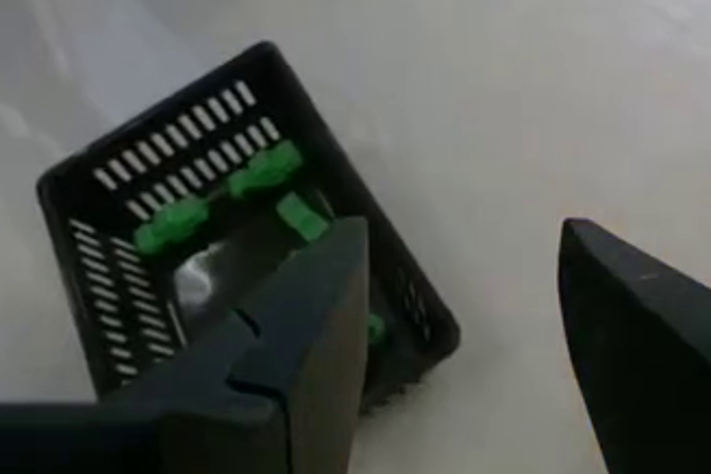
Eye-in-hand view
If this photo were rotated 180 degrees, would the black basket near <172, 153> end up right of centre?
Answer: Yes.
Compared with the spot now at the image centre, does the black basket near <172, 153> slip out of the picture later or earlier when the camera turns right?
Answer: Earlier.
